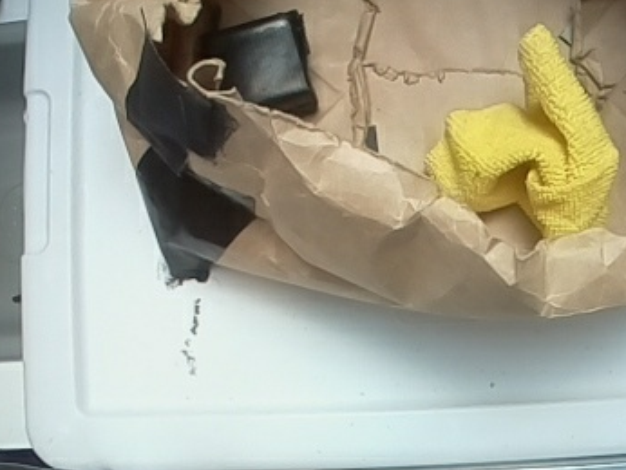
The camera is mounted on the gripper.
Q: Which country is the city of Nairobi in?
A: Kenya
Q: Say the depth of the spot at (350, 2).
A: 31.6 cm.
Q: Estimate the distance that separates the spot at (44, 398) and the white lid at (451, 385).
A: 20.2 cm.
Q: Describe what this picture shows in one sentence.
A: A crumpled brown paper bag with black tape on its side sits on a white plastic surface, holding a yellow cloth and a black wallet-like object.
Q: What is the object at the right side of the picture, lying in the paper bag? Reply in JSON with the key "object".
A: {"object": "yellow cloth"}
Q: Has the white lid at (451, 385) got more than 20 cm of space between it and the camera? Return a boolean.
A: True
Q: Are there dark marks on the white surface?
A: Yes, there are.
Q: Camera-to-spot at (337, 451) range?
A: 27.4 cm.
